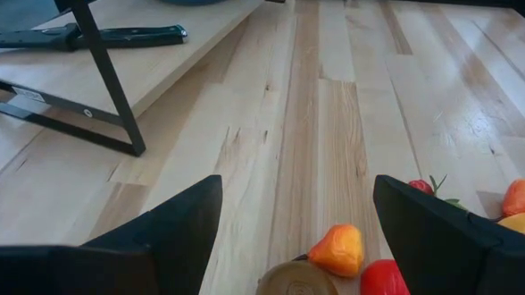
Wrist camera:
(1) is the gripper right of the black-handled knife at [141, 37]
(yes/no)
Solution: yes
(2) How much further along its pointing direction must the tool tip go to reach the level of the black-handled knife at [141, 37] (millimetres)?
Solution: The axial distance from the jaws to the black-handled knife at [141, 37] is 215 millimetres.
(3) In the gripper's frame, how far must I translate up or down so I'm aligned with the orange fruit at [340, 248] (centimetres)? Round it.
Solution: For the arm to point straight at the orange fruit at [340, 248], its up/down shift in the gripper's own frame is 7 centimetres down.
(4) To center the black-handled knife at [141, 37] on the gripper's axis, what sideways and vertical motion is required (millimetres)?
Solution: To line the gripper up with the black-handled knife at [141, 37] in its own frame, it should move 150 millimetres left and 51 millimetres up.
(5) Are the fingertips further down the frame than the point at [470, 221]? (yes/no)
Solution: No.
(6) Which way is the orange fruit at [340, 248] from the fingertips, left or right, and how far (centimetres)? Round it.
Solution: The side-to-side move that centers the gripper on the orange fruit at [340, 248] is 3 centimetres right.
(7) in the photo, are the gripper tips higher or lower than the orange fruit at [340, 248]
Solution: The gripper tips are higher in the photo.
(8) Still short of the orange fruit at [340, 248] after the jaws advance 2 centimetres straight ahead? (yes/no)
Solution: yes
